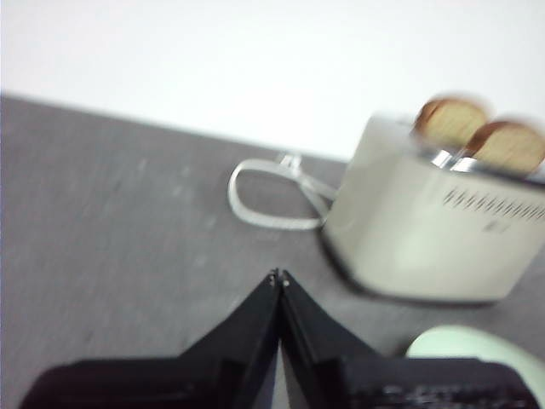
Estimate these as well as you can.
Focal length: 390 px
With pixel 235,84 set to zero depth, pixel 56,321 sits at -46 centimetres.
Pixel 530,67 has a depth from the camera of 92 centimetres.
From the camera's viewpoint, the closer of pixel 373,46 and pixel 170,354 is pixel 170,354.
